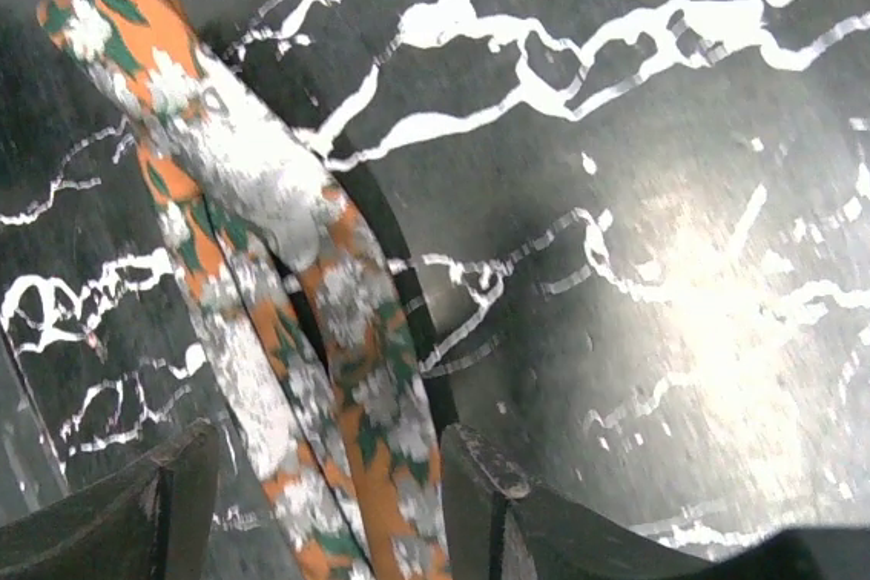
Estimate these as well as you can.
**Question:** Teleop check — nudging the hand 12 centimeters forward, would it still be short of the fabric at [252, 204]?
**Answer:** No.

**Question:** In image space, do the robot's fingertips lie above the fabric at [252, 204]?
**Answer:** No.

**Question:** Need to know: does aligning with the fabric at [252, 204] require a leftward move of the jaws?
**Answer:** Yes.

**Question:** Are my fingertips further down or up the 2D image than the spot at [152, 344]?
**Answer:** Down.

